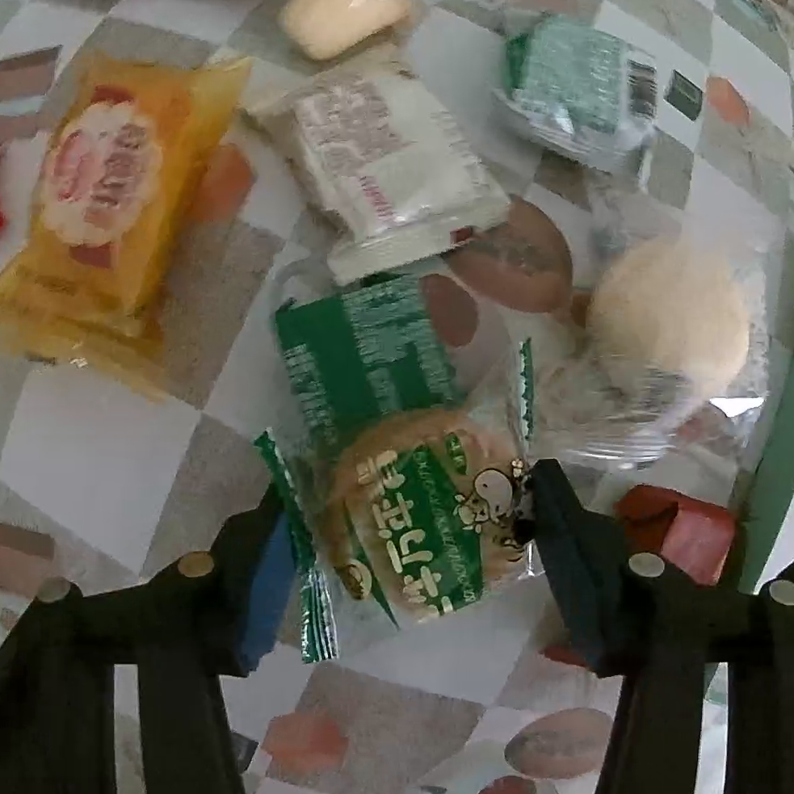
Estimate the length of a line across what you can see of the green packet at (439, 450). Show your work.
Actual span ≈ 5.7 cm
Endpoints: (276, 487), (530, 431)
Span in the image = sqrt((530 - 276)^2 + (487 - 431)^2) = 260 px
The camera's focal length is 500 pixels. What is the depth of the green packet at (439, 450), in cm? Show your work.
Distance from the camera = focal length * actual span / span in the image = 500 * 5.7 / 260 = 11.0 cm
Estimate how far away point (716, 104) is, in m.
0.192
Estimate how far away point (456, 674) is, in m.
0.145
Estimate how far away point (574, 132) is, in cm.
14.5
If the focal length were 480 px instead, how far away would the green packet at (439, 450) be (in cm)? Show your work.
Distance from the camera = focal length * actual span / span in the image = 480 * 5.7 / 260 = 10.5 cm
